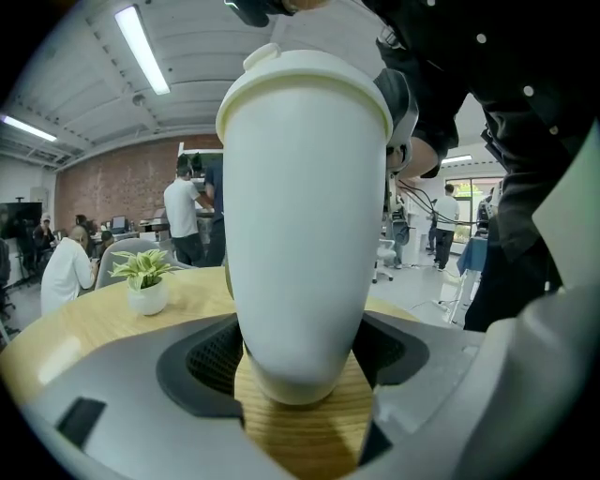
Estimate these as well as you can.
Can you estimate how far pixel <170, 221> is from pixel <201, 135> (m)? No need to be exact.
1.9 meters
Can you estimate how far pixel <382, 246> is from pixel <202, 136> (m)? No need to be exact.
3.9 meters
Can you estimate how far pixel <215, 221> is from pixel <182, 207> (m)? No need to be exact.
0.6 meters
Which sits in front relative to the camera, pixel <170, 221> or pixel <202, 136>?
Pixel <170, 221>
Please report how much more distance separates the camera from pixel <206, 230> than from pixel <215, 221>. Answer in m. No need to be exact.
0.5 meters
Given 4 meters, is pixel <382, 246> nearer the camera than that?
Yep
